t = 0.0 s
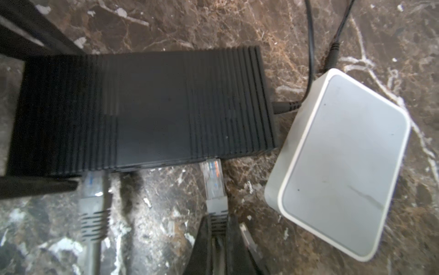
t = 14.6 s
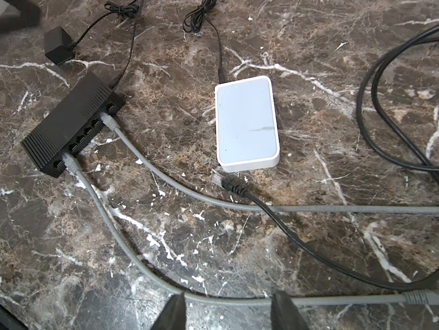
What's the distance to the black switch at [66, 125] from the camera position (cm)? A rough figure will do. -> ~32 cm
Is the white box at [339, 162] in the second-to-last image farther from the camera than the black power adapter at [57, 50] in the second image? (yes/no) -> No
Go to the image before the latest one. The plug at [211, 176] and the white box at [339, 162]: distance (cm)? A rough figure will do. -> ~8 cm
